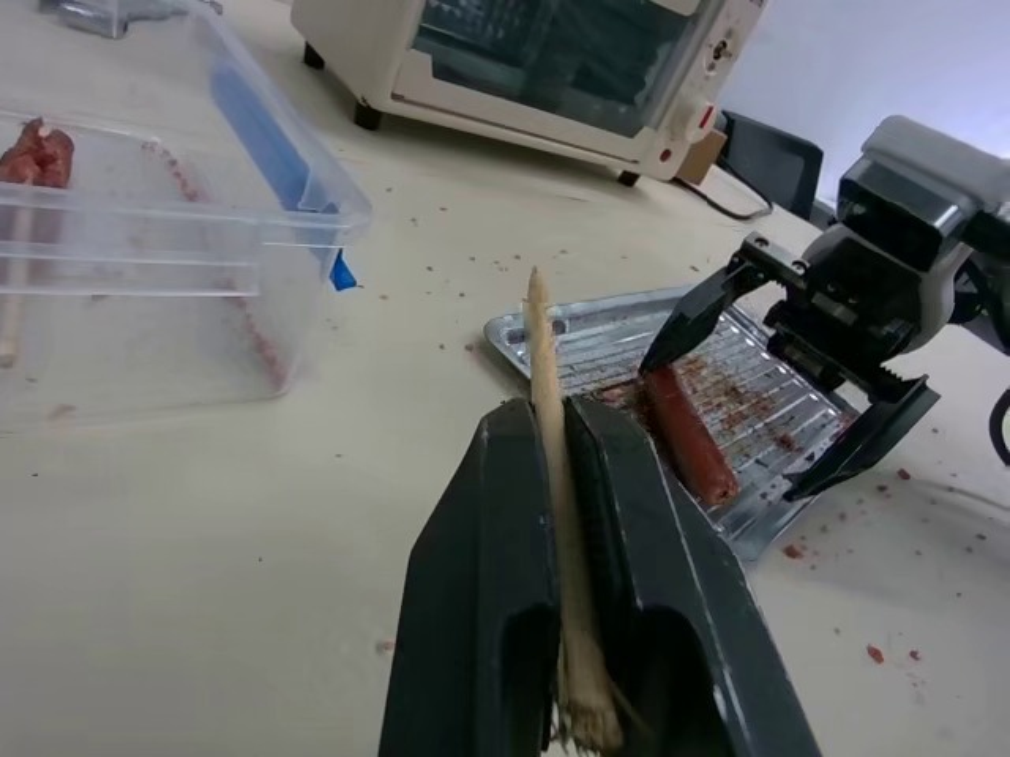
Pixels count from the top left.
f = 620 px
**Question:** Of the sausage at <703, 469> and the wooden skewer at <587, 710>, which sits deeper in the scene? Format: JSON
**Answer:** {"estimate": "sausage"}

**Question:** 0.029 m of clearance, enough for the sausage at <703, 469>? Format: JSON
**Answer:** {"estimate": true}

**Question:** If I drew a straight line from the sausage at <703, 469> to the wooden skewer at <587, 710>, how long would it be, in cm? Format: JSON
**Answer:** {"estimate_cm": 19}

